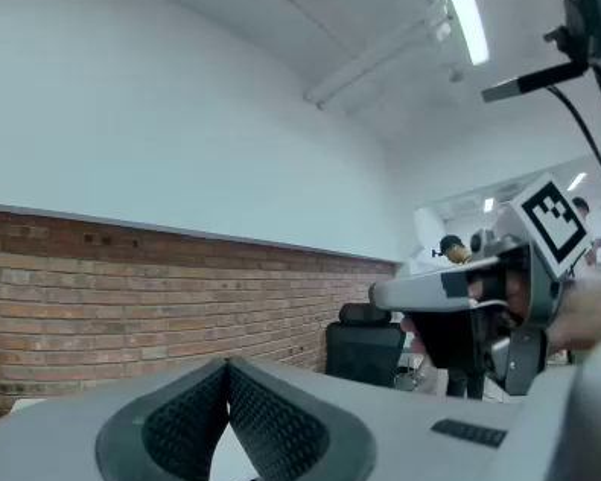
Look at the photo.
Guess how far the surface at (x=210, y=296) is from the lens. Give it in meters. A rough figure will do. Number only.

0.97

Checking: how far is the red brick wall at (x=47, y=311) from my camera right now (meters)? A rough figure will do. Number only.

0.44

How far is the surface at (x=177, y=169) from me, looking through this camera (meters)? A rough figure will do. Number only.

0.82

